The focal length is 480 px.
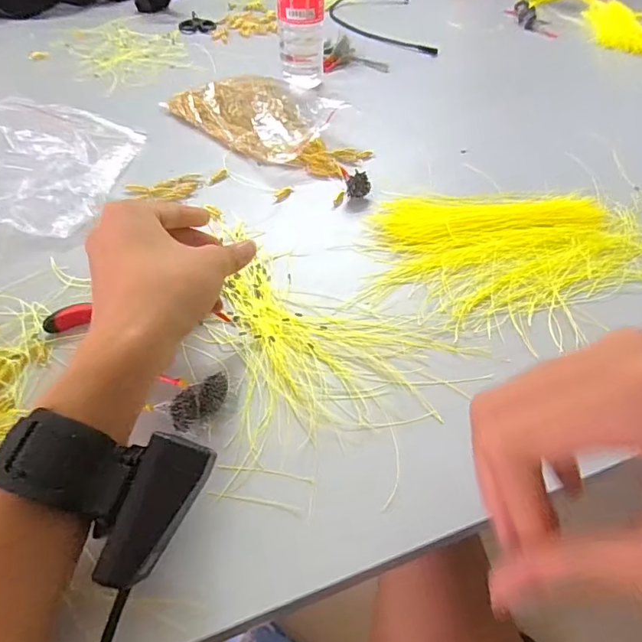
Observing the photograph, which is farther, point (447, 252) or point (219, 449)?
point (447, 252)

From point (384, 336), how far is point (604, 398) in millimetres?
233

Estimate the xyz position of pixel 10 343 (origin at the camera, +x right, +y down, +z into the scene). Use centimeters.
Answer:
(-22.2, 1.6, 35.2)

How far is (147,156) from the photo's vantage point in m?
0.540

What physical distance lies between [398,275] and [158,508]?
277 millimetres

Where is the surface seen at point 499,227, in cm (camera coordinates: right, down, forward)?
(17.5, -9.2, 47.1)

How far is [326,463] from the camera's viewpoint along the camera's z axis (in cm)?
30.7

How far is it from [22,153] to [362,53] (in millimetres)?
517

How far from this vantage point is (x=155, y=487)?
23.4 centimetres

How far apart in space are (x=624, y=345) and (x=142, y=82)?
701mm

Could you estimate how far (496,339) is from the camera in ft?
1.269

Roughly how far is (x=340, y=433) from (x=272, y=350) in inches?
3.24

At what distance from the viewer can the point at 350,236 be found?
46.6cm

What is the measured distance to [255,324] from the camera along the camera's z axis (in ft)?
1.238

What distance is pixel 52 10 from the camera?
820 millimetres

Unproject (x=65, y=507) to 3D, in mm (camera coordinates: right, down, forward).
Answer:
(-109, 80, 212)

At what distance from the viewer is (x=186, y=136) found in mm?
571

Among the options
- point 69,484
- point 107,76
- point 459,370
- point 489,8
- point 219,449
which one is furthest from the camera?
point 489,8

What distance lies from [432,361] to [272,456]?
0.141m

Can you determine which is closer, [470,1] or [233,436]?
[233,436]

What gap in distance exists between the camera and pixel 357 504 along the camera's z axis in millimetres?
292

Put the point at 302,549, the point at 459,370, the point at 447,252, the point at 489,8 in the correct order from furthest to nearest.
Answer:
the point at 489,8 > the point at 447,252 > the point at 459,370 > the point at 302,549

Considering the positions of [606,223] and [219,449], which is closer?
[219,449]
